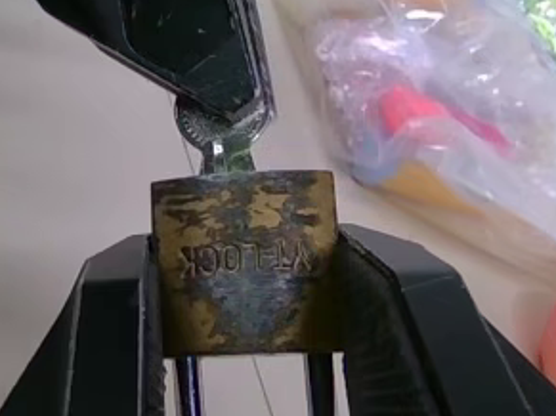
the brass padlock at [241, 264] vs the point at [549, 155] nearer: the brass padlock at [241, 264]
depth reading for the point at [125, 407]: 6.3 cm
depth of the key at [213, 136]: 10.9 cm
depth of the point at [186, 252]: 9.6 cm
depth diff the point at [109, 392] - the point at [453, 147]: -40.1 cm
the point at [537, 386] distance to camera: 6.9 cm
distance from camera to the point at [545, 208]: 50.0 cm
